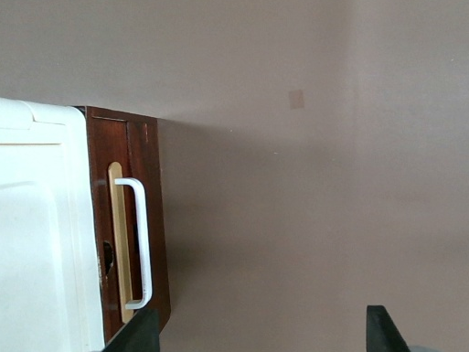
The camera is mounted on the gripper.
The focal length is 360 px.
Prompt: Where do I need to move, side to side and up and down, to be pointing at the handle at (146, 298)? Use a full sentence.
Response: The in-plane displacement between the gripper axis and the handle at (146, 298) amounts to 0.168 m to the left and 0.146 m down.

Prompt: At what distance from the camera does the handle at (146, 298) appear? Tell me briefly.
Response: The depth of the handle at (146, 298) is 0.459 m.

